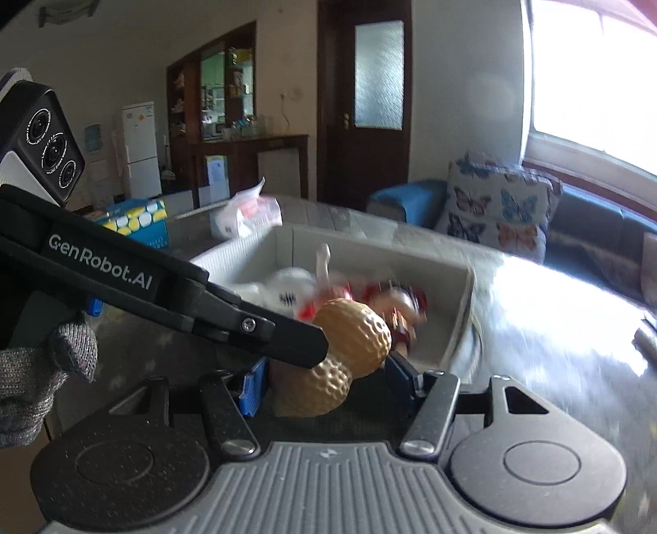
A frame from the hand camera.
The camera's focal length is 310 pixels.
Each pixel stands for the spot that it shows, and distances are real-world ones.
**Question:** What is the Euclidean distance between point (139, 59) and point (233, 280)?
**Answer:** 507.9 cm.

**Question:** What is the Euclidean distance between point (456, 149) and point (357, 429)?
**Answer:** 198.3 cm.

**Question:** What is the Euclidean distance between point (291, 436) and point (200, 39)?
**Answer:** 446.8 cm.

**Question:** Please determine whether point (456, 149) is closer to the camera than point (139, 59). Answer yes or no.
**Answer:** Yes.

**Question:** the depth at point (357, 429)?
**Answer:** 22.7 cm.

**Question:** Which would the camera see as farther away: point (291, 436) or point (411, 298)?
**Answer:** Point (411, 298).

